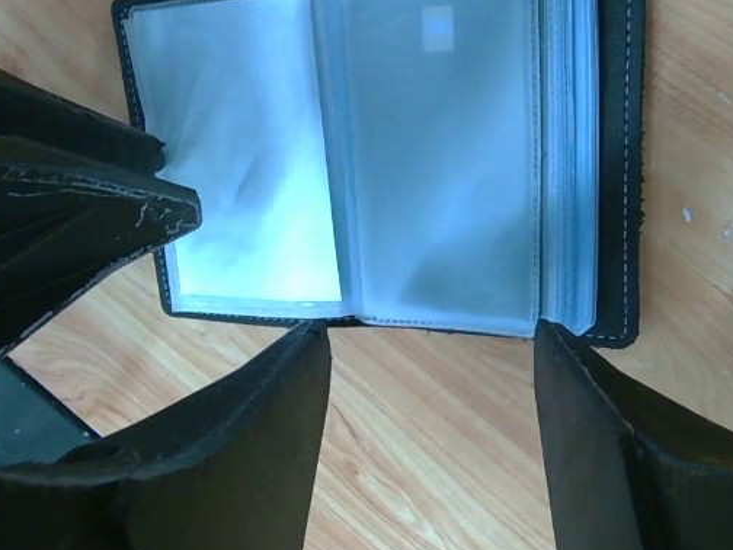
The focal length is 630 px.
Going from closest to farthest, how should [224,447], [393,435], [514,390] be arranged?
[224,447], [514,390], [393,435]

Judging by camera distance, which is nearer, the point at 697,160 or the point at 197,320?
the point at 697,160

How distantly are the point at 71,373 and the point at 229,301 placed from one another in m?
0.101

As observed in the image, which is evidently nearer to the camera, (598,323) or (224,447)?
(224,447)

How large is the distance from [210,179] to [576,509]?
5.68 inches

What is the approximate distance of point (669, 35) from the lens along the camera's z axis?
0.140 m

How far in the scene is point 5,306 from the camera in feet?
0.544

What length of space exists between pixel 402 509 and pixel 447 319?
0.082 metres

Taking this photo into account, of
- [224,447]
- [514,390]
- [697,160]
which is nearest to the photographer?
[224,447]

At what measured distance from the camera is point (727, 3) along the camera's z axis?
13.3 centimetres

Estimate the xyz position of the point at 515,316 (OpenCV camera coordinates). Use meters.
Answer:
(0.040, 0.011, 0.164)

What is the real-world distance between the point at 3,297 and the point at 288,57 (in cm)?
9.6

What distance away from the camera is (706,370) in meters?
0.159

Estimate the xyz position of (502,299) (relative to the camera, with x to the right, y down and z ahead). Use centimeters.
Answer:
(3.7, 0.6, 16.4)

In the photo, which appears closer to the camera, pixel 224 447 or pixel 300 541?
pixel 224 447

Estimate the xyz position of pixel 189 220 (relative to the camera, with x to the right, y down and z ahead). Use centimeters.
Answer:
(-5.1, -1.6, 18.7)

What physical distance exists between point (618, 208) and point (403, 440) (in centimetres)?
10.5

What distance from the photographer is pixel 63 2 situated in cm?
21.5

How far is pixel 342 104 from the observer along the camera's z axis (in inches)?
6.72

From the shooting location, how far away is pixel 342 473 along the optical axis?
224 mm

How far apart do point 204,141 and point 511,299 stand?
103 millimetres

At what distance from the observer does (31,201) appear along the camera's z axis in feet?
0.497

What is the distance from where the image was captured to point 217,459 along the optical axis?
0.253ft
